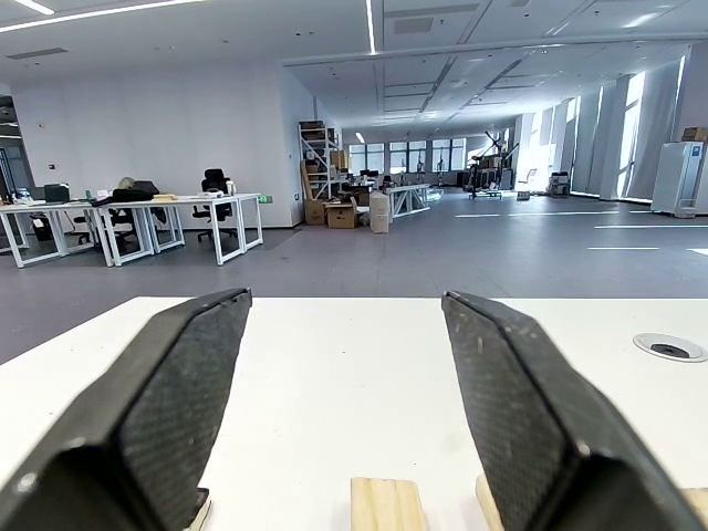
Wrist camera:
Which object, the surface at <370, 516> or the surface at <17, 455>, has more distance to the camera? surface at <17, 455>
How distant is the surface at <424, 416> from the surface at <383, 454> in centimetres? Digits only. 5
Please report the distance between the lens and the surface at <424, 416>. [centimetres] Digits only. 26
